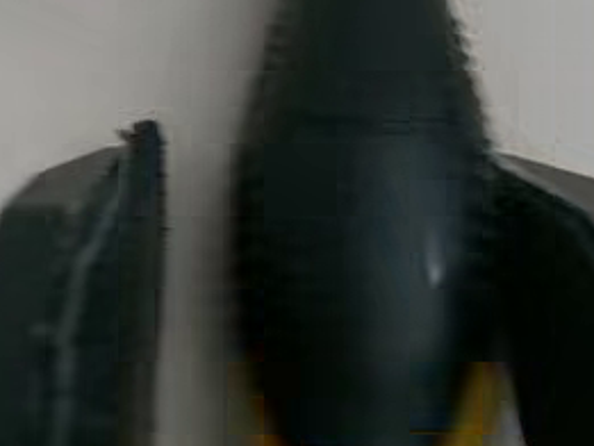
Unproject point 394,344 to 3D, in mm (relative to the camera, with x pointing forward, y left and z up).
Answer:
(78, -8, -10)

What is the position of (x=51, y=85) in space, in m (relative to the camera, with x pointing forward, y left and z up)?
(0.105, 0.030, 0.017)

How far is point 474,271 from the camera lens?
0.269 ft

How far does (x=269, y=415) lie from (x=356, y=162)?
0.080ft

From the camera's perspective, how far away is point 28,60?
0.351ft

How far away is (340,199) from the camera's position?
0.082 m

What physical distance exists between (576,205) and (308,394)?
0.028 meters

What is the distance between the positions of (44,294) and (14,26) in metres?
0.057

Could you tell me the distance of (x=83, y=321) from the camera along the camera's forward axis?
0.064m

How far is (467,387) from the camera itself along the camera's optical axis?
81mm

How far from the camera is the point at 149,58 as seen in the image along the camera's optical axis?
4.11 inches

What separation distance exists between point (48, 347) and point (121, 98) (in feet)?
0.154

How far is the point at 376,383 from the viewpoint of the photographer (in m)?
0.078

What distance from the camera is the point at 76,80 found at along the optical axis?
0.343 feet

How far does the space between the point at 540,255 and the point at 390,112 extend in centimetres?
1.9

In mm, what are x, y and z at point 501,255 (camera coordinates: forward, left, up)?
(87, -19, -3)

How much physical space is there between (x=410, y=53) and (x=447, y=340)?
0.097 ft

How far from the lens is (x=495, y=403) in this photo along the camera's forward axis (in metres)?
0.086
